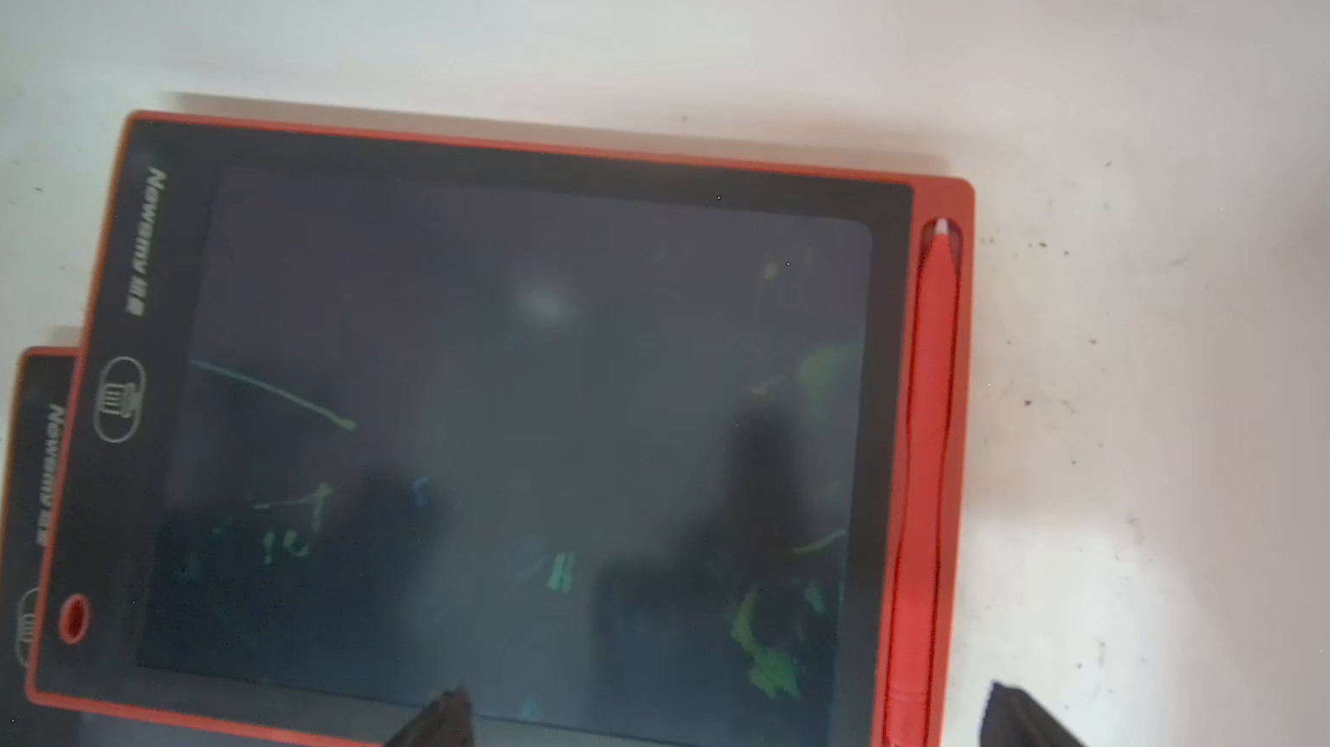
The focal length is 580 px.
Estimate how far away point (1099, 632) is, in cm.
14.9
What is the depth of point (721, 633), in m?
0.134
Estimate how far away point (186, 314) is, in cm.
14.8
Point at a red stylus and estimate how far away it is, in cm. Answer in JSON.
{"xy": [937, 280], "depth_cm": 13.6}
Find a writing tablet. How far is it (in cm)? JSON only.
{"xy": [497, 404], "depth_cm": 14.6}
